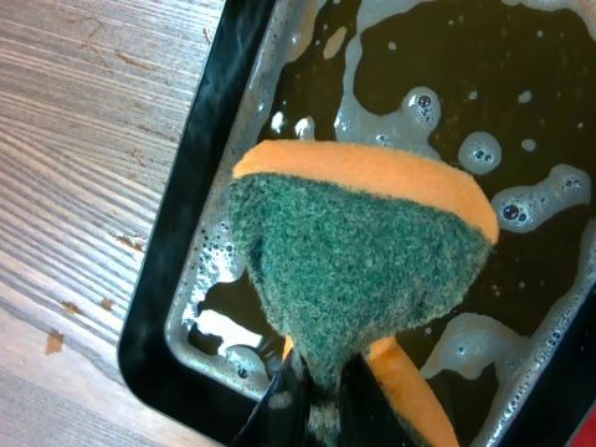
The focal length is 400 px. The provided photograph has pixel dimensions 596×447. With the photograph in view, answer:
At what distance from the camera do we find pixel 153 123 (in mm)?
212

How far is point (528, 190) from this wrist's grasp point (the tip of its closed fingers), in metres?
0.125

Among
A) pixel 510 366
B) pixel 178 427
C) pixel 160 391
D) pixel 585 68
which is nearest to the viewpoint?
pixel 585 68

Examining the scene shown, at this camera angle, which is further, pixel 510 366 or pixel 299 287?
pixel 510 366

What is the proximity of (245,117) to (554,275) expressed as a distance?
15.6 cm

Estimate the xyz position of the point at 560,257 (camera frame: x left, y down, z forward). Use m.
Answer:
(-0.113, 0.015, 0.165)

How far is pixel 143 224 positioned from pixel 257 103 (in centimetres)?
9.2

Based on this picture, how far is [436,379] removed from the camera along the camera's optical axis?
187 mm

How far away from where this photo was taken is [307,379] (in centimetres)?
7.6

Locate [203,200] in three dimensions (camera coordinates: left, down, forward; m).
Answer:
(0.047, -0.011, 0.204)

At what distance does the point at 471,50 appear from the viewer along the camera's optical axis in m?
0.162

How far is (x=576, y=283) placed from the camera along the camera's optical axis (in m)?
0.164

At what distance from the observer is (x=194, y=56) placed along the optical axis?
200 mm

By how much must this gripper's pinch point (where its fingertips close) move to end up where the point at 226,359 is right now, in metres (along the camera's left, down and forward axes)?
(0.044, 0.038, 0.122)

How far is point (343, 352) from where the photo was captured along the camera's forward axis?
0.252 feet

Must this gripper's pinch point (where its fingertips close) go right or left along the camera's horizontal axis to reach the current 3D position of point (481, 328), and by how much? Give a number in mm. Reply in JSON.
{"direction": "right", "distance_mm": 78}

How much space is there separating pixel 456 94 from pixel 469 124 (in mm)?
14

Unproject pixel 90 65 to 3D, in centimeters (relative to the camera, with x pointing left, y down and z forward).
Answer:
(10.7, -8.2, 21.6)

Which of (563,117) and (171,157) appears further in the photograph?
(171,157)

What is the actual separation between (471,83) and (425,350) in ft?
0.400

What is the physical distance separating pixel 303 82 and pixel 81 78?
0.122 m

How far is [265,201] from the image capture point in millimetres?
81

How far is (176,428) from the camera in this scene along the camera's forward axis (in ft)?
0.796

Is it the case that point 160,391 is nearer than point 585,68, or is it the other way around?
point 585,68

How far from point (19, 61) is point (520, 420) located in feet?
1.027

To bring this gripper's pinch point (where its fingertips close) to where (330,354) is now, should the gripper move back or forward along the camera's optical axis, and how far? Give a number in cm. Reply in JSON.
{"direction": "back", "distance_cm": 1.9}

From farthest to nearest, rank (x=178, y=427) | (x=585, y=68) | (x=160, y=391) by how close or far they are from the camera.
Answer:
(x=178, y=427), (x=160, y=391), (x=585, y=68)
